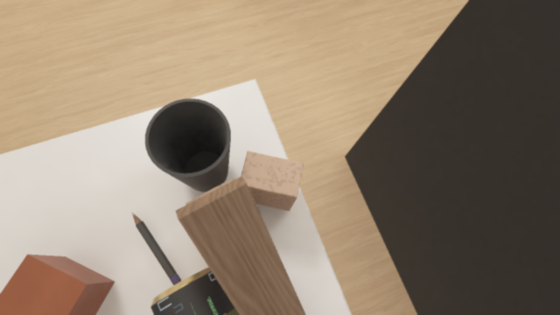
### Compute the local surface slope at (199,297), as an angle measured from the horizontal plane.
22 degrees.

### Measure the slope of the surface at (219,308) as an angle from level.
43 degrees.

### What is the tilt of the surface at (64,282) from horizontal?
0 degrees.

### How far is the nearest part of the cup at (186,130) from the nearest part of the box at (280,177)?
15 millimetres.

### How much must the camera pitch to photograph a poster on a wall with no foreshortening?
71 degrees.

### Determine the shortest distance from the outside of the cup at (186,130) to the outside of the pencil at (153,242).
59 millimetres.

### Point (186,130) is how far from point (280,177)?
107 millimetres.

